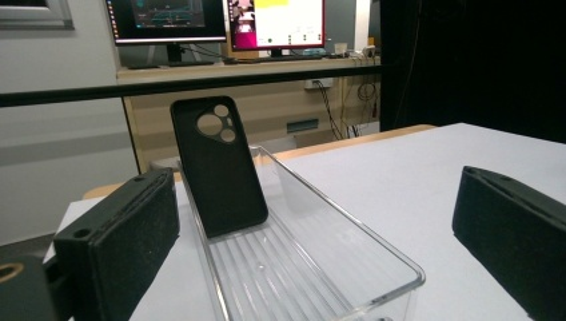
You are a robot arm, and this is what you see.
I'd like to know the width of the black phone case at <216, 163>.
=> ~0.077 meters
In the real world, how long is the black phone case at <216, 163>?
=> ~0.163 meters
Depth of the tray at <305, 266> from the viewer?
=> ~0.258 meters
